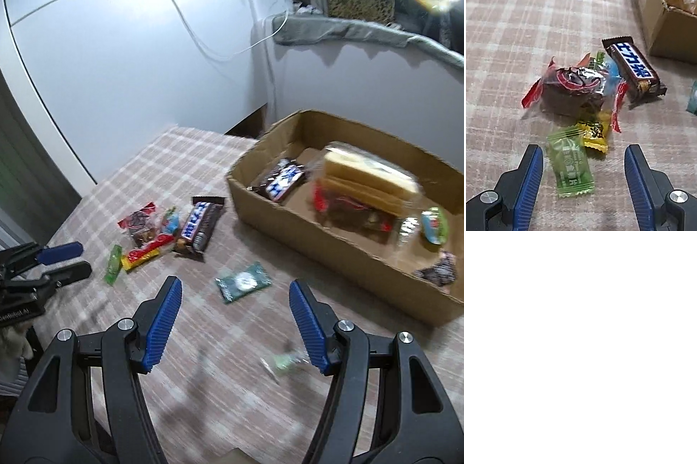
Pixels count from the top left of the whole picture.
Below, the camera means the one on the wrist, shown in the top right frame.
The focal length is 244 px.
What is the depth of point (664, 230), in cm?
6.6
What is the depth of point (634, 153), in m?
0.107
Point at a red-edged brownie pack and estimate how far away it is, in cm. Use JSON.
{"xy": [573, 88], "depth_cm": 17.0}
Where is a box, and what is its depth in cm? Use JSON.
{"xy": [691, 39], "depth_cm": 23.6}
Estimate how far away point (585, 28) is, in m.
0.272
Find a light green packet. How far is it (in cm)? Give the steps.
Location: (571, 168)
Edge pixels: (552, 166), (587, 157)
Size in pixels = √((587 − 552)² + (166 − 157)²) = 36 px
Actual size ≈ 2.4 cm
Depth = focal length × actual size ÷ size in pixels = 244 × 2.4 ÷ 36 = 16.3 cm
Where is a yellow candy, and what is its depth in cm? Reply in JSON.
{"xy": [594, 136], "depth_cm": 16.9}
